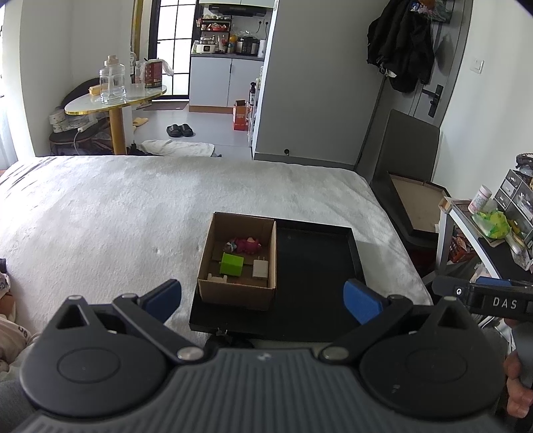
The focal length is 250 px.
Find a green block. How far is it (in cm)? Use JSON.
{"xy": [232, 264], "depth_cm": 55.6}
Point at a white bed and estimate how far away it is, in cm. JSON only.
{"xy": [133, 207], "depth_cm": 73.8}
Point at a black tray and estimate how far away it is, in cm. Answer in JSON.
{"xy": [316, 266], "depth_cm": 65.1}
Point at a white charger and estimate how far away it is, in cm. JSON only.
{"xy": [261, 268], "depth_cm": 59.1}
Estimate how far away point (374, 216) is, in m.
0.86
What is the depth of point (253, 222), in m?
0.61
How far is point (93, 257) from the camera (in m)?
0.56
